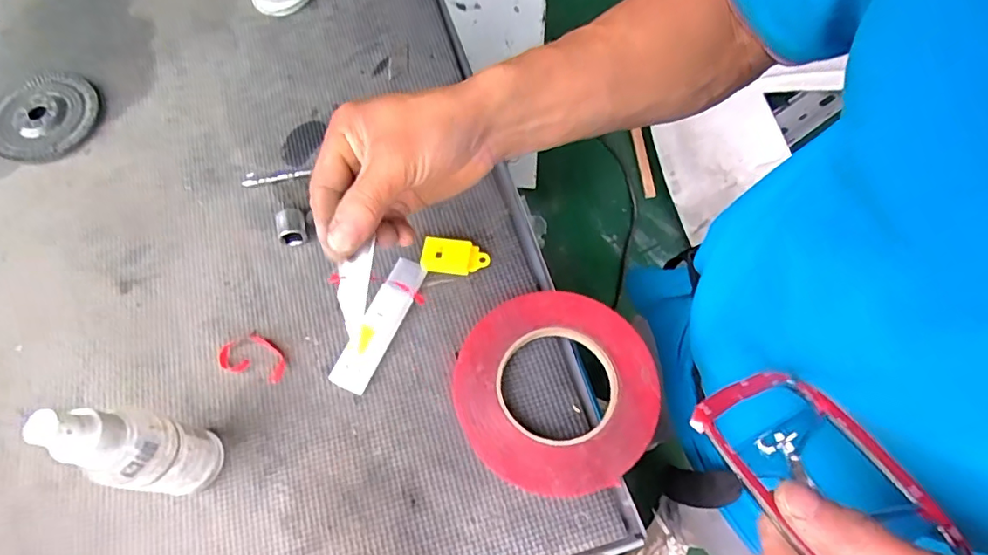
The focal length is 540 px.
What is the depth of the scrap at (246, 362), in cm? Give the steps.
Opposite edges: (220, 347), (287, 366)
Physical span ≈ 5.1 cm
Apparent span = √((287 − 220)² + (366 − 347)²) = 70 px
Distance = focal length × physical span / apparent span = 540 × 5.1 / 70 = 39.3 cm
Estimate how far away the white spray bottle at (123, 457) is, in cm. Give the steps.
Opposite edges: (21, 432), (223, 464)
Physical span ≈ 11.5 cm
Apparent span = √((223 − 21)² + (464 − 432)²) = 205 px
Distance = focal length × physical span / apparent span = 540 × 11.5 / 205 = 30.3 cm
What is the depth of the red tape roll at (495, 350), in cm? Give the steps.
Opposite edges: (452, 394), (661, 394)
Physical span ≈ 14.4 cm
Apparent span = 661 − 452 = 209 px
Distance = focal length × physical span / apparent span = 540 × 14.4 / 209 = 37.2 cm
